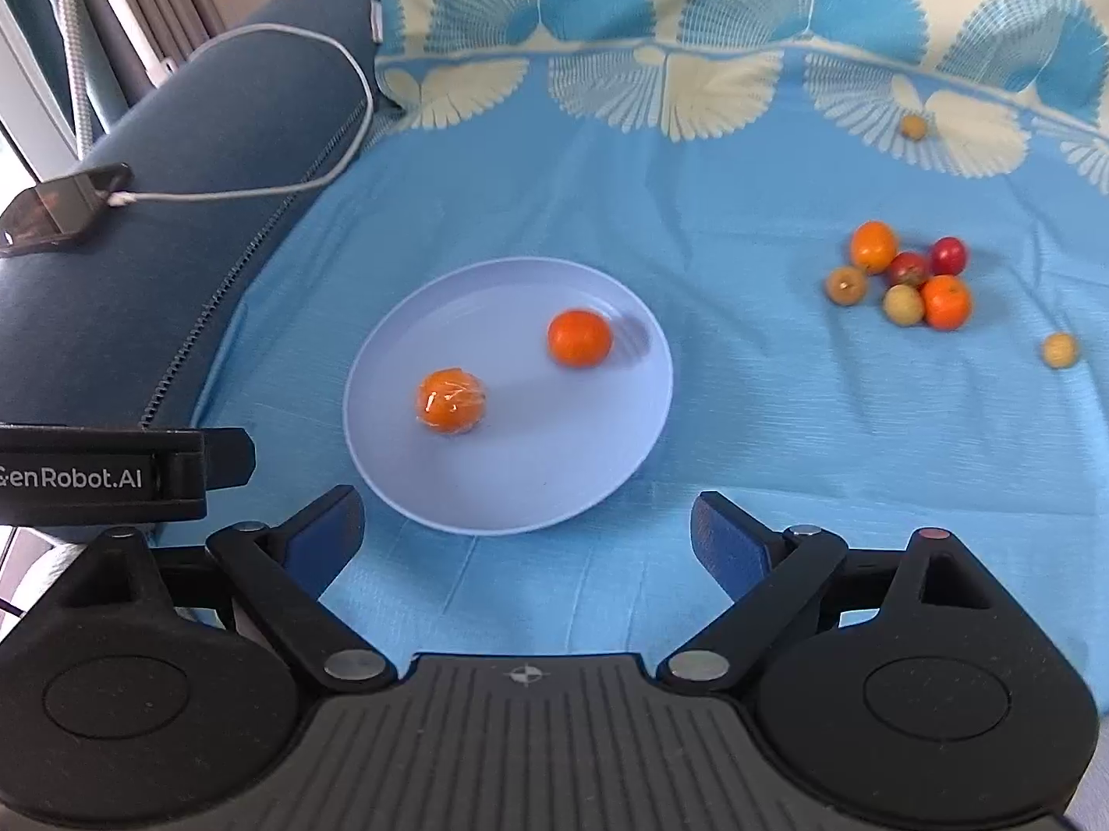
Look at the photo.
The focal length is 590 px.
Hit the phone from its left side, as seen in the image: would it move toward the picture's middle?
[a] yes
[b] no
[a]
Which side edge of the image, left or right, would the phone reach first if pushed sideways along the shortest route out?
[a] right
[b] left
[b]
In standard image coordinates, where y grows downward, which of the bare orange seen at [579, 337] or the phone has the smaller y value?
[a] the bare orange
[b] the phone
[b]
